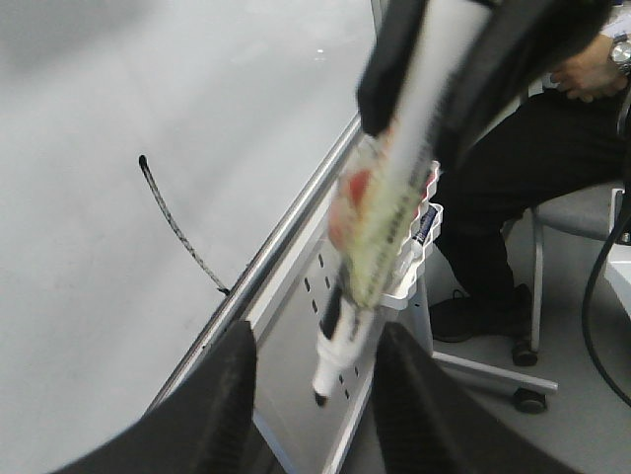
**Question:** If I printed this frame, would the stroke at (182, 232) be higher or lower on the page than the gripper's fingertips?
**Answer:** Higher

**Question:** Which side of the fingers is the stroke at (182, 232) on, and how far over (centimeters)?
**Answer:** 9 centimeters to the left

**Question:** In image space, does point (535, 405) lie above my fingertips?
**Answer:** No

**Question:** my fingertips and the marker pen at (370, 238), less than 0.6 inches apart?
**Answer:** No

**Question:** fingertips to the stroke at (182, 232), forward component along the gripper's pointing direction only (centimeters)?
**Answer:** 23 centimeters

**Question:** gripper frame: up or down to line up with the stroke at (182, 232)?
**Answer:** Down

